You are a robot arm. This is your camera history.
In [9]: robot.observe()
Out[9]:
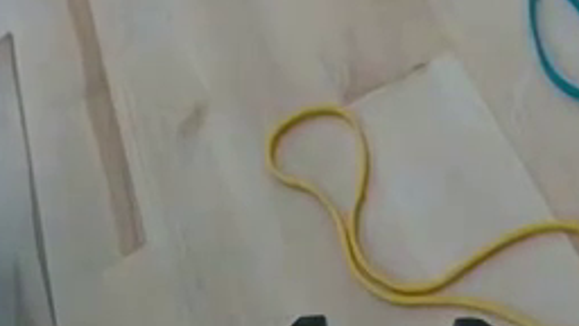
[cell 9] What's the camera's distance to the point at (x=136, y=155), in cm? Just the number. 29.8
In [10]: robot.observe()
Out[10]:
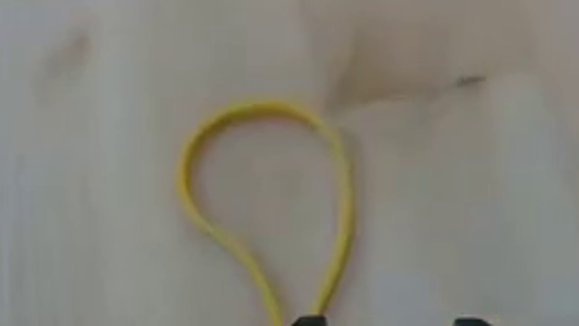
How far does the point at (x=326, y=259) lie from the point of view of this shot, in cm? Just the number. 14.5
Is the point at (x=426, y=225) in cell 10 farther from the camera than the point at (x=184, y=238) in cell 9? No
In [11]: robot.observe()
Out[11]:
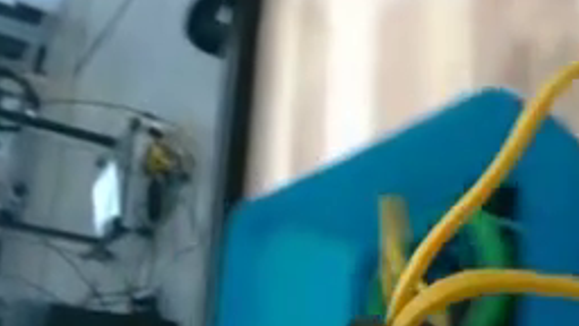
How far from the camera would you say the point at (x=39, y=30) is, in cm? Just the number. 543.7
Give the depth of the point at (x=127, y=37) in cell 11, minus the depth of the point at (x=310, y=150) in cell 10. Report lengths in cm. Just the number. 410.4
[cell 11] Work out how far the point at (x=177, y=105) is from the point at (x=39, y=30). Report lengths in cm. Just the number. 259.4
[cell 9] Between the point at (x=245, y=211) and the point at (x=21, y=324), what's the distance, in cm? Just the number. 9.9
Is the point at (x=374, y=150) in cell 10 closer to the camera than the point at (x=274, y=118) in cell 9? Yes
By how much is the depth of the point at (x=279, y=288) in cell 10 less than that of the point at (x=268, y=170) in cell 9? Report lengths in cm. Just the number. 12.3
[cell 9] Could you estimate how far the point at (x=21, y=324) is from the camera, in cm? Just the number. 28.1
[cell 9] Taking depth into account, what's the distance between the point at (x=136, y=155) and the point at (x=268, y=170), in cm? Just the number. 6.2
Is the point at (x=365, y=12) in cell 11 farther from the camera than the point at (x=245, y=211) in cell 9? Yes
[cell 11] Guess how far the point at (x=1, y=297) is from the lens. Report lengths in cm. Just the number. 291.7
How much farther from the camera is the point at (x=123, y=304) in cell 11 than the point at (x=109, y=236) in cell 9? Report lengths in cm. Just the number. 279.3
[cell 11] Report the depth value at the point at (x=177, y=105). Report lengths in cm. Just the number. 330.0
